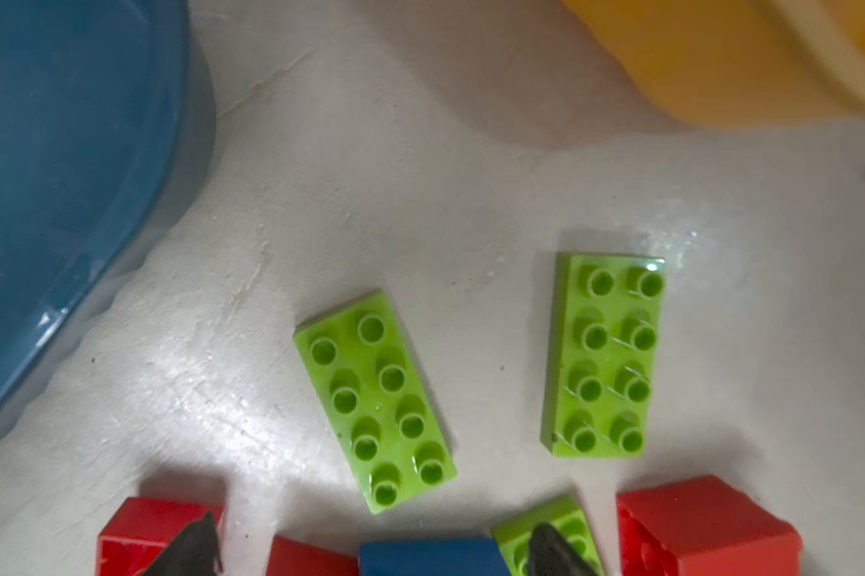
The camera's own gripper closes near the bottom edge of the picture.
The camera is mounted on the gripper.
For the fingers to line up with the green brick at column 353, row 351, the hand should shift 0.7 centimeters to the left.
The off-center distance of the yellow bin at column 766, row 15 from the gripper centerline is 7.3 centimeters to the right.
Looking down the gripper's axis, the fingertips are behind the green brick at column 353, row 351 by 5.8 centimeters.
